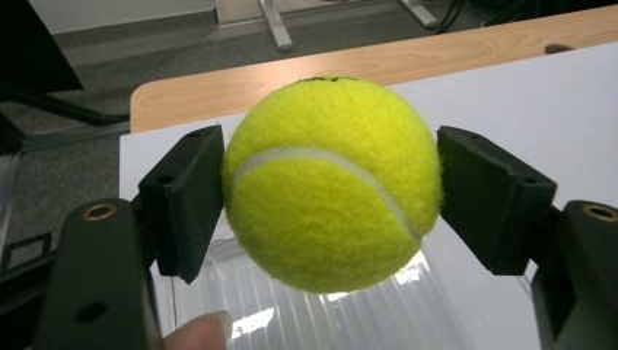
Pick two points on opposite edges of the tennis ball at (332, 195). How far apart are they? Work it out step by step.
True span ≈ 5.4 cm
Edges: (322, 77), (341, 291)
Apparent span = sqrt((341 - 322)^2 + (291 - 77)^2) = 215 px
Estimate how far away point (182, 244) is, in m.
0.07
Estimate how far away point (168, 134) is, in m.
0.29
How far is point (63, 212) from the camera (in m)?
0.98
